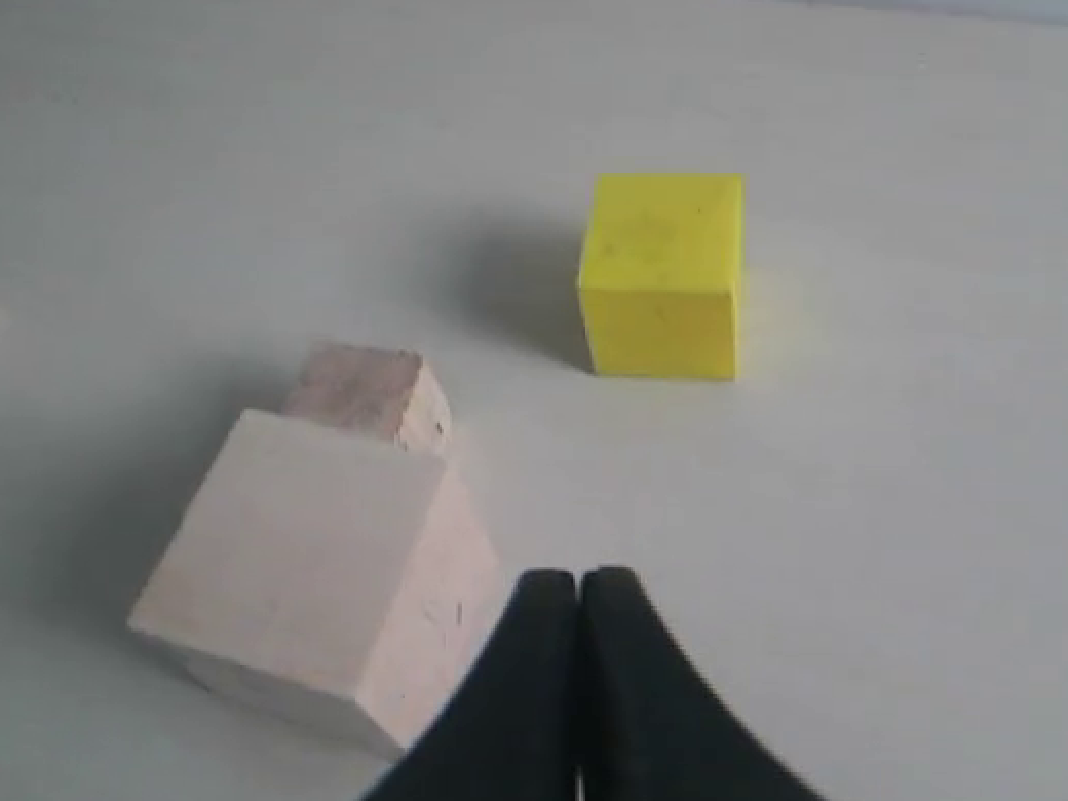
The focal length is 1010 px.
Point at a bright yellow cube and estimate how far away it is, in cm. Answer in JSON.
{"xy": [666, 274], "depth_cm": 38.7}
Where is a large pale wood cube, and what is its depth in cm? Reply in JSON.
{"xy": [307, 563], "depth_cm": 31.8}
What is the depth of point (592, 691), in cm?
9.2
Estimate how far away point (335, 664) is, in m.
0.302
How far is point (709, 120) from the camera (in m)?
0.519
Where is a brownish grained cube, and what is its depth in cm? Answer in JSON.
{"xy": [368, 397], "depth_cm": 38.9}
